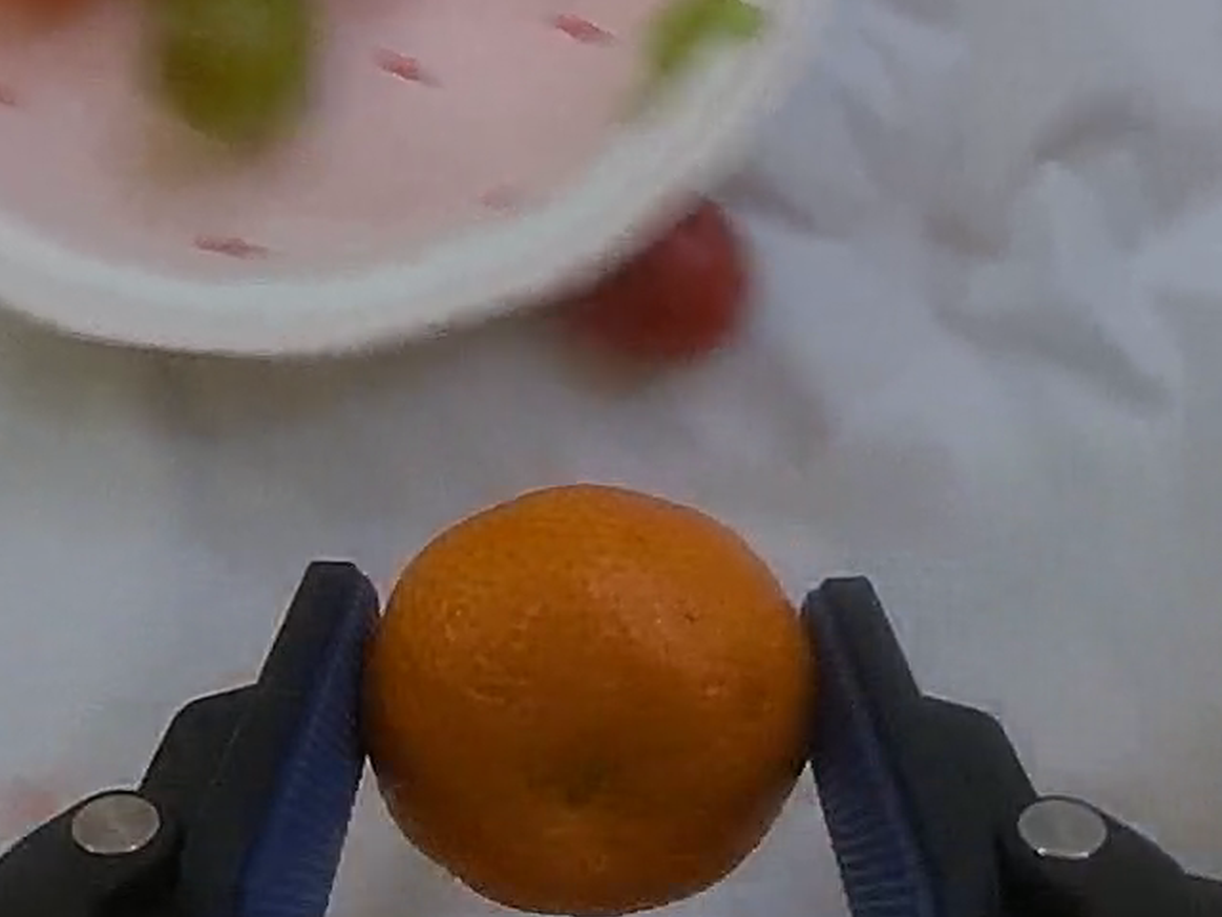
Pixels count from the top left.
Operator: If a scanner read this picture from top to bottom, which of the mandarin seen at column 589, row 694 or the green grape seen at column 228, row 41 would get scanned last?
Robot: The mandarin
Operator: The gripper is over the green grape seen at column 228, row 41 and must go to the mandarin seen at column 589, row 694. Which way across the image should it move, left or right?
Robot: Right
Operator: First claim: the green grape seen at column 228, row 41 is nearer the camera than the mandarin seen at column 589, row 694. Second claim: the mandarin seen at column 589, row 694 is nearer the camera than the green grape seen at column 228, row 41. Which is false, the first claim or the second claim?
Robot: The first claim
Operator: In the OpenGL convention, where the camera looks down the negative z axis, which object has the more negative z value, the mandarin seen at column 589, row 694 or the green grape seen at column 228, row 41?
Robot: The green grape
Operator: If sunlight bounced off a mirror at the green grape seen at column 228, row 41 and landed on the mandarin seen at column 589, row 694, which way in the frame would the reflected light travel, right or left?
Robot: Right
